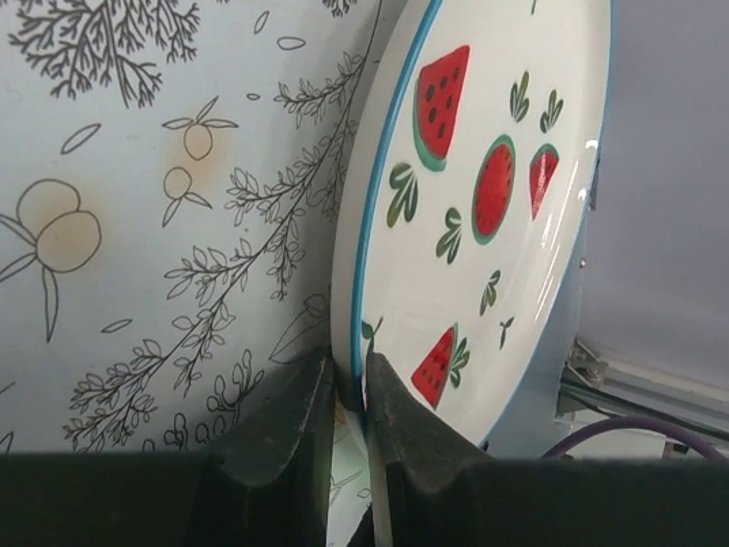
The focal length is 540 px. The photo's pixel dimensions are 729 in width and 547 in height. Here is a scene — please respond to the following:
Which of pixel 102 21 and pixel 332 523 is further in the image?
pixel 332 523

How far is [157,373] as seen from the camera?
10.2 centimetres

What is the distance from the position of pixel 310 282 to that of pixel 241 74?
0.054m

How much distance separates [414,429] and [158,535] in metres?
0.063

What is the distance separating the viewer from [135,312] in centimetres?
9.5

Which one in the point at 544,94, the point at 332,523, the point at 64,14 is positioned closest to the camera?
the point at 64,14

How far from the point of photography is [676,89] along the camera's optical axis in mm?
344

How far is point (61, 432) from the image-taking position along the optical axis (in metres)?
0.088

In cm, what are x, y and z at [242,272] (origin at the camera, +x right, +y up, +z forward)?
(-2.7, 0.0, 11.7)

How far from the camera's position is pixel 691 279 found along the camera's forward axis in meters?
0.439

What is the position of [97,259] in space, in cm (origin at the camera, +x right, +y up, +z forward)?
(-4.4, 0.2, 8.7)

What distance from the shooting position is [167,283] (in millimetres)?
100

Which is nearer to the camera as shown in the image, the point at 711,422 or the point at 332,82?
the point at 332,82

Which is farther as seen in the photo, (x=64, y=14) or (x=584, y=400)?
(x=584, y=400)

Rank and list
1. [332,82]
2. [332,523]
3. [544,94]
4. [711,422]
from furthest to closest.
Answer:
[711,422]
[544,94]
[332,523]
[332,82]

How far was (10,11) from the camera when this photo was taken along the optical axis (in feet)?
0.230

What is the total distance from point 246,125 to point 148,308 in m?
0.041

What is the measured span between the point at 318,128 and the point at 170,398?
70 millimetres

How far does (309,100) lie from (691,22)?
0.295m

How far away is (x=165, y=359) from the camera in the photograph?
0.103 metres

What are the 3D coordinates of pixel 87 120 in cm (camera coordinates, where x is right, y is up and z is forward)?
(-4.2, 2.3, 8.2)

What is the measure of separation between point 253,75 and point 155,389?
0.065 metres

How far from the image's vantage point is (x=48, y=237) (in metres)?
0.080
